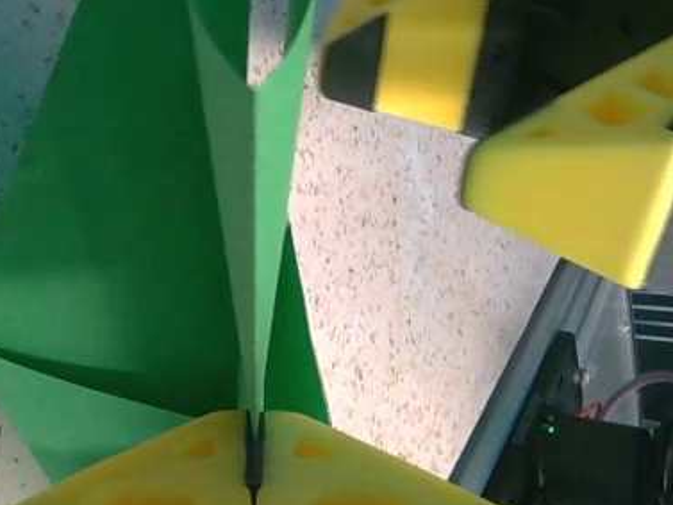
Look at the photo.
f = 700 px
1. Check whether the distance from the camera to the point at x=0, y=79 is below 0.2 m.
Yep.
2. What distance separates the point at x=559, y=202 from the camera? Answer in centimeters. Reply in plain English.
The camera is separated from the point at x=559, y=202 by 14.2 cm.
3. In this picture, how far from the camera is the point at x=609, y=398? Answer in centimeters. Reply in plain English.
The point at x=609, y=398 appears at a camera distance of 67.5 cm.
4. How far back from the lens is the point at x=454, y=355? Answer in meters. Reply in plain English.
The point at x=454, y=355 sits 0.376 m from the camera.
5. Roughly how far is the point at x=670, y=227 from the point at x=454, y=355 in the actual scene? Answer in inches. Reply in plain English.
Between the point at x=670, y=227 and the point at x=454, y=355, the distance is 9.5 in.
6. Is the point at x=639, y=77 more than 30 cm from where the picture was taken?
Nope.
